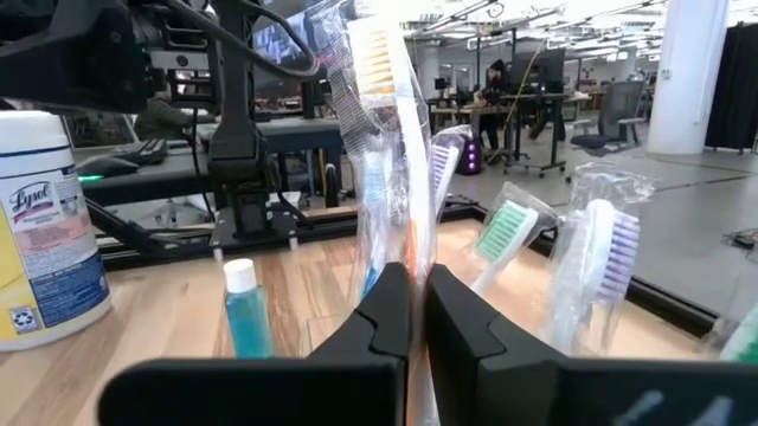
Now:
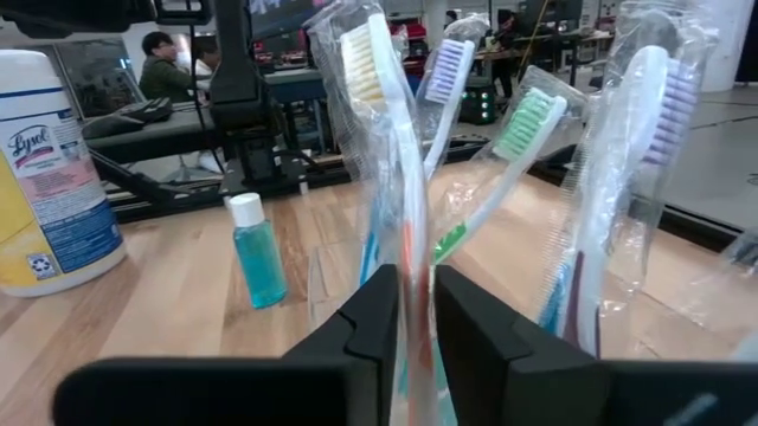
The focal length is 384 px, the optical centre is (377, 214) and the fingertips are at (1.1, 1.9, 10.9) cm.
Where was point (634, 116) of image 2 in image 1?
[587, 260]
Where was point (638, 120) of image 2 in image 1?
[590, 264]
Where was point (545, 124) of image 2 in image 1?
[520, 231]
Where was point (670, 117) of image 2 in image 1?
[616, 260]
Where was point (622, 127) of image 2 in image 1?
[578, 266]
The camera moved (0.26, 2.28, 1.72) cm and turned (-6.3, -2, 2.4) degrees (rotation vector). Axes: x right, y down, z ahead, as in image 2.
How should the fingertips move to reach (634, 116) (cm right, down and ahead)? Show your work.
Match in image 1: (587, 260)
Lens distortion: small
Corrected for the turn = (587, 260) rotated by (6.3, 2, -2.4) degrees = (604, 209)
Disparity in y = 209 − 116 = 93 px
Pixels from centre = 209 − 214 = -5 px
Depth = (focal length × move down − pixels from centre × move ahead) / disparity = (384 × 2.28 − (-5) × 1.72) / 93 = (875.52 − (-8.6)) / 93 = 884.12 / 93 = 9.5 cm
Right of the camera = (x − centre x) × depth / focal length = (634 − 377) × 9.5 / 384 = 6.4 cm
Down from the camera = (y − centre y) × depth / focal length = (116 − 214) × 9.5 / 384 = -2.4 cm
Offset = (right, down, depth) − fingertips = (6.4, -2.4, 9.5) − (1.1, 1.9, 10.9) = (5.3, -4.3, -1.4) cm
Between the fingers? no
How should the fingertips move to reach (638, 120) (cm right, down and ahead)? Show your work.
Match in image 1: (590, 264)
Lens distortion: small
Corrected for the turn = (590, 264) rotated by (6.3, 2, -2.4) degrees = (607, 213)
Disparity in y = 213 − 120 = 93 px
Pixels from centre = 213 − 214 = -1 px
Depth = (focal length × move down − pixels from centre × move ahead) / disparity = (384 × 2.28 − (-1) × 1.72) / 93 = (875.52 − (-1.72)) / 93 = 877.24 / 93 = 9.4 cm
Right of the camera = (x − centre x) × depth / focal length = (638 − 377) × 9.4 / 384 = 6.4 cm
Down from the camera = (y − centre y) × depth / focal length = (120 − 214) × 9.4 / 384 = -2.3 cm
Offset = (right, down, depth) − fingertips = (6.4, -2.3, 9.4) − (1.1, 1.9, 10.9) = (5.3, -4.2, -1.5) cm
Between the fingers? no
